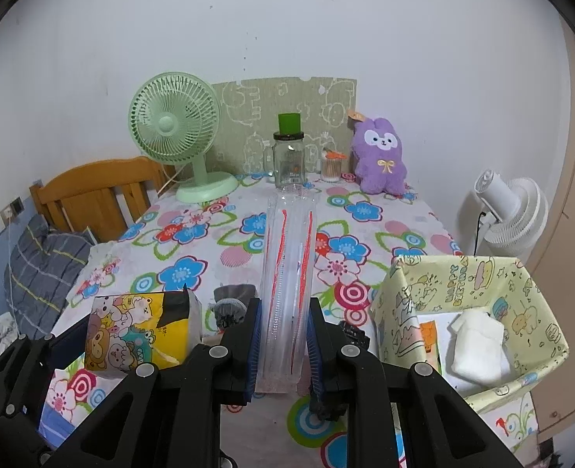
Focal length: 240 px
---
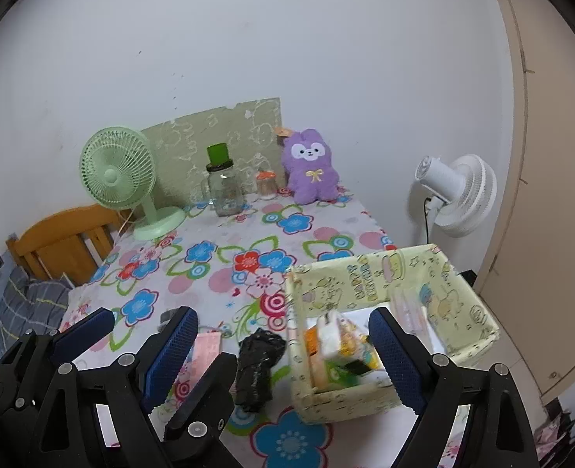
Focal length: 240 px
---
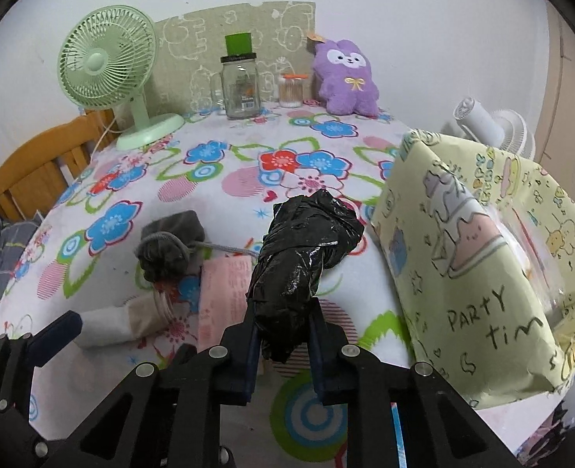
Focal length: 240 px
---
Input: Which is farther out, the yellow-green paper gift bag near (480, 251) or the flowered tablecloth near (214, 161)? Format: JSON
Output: {"value": "flowered tablecloth"}
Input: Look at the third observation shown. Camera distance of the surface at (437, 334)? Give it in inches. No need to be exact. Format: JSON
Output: {"value_in": 4}
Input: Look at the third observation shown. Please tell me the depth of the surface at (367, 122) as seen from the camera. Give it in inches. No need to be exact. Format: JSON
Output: {"value_in": 17}
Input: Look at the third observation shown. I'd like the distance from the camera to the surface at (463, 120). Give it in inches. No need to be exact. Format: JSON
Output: {"value_in": 19}
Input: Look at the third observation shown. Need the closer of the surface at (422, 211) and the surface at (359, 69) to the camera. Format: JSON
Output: {"value": "surface at (422, 211)"}
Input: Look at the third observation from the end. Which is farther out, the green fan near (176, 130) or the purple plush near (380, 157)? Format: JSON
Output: {"value": "purple plush"}
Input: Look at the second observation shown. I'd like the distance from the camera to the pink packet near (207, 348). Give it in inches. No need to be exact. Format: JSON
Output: {"value_in": 11}
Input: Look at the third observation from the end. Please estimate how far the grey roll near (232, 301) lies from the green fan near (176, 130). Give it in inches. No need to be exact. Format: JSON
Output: {"value_in": 15}
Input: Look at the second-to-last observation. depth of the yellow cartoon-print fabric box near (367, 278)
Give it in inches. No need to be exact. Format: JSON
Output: {"value_in": 11}
